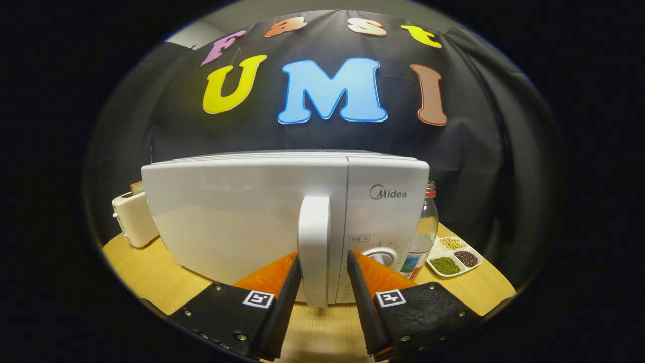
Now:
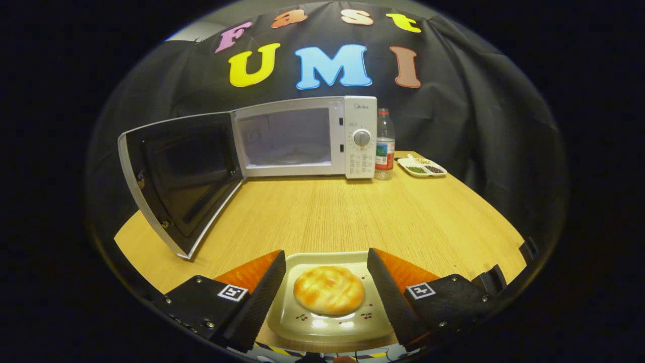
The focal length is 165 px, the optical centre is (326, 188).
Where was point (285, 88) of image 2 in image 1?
[263, 121]
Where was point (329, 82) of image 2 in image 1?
[325, 115]
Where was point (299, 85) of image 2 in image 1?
[281, 118]
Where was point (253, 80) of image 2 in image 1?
[226, 106]
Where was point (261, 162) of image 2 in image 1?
hidden
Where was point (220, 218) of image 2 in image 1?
out of view
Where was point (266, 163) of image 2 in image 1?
hidden
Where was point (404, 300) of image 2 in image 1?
on the gripper
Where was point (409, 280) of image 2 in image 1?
on the gripper
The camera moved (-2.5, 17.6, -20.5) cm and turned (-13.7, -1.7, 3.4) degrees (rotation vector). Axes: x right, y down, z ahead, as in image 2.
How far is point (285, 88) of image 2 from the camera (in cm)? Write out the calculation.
Match in image 1: (263, 121)
Lens distortion: too large to triangulate
Estimated depth ≈ 62.8 cm
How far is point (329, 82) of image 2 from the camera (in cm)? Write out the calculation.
Match in image 1: (325, 115)
Lens distortion: too large to triangulate
Estimated depth ≈ 60.1 cm
